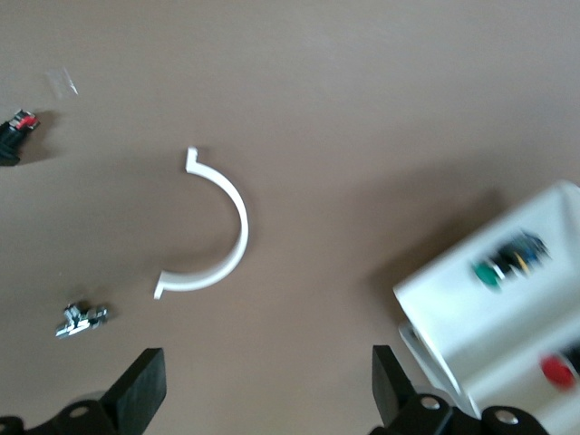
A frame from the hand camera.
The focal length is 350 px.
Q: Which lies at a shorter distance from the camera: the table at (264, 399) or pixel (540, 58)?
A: Pixel (540, 58)
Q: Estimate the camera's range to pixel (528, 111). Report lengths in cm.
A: 46.8 cm
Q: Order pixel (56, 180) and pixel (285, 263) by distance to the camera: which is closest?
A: Pixel (56, 180)
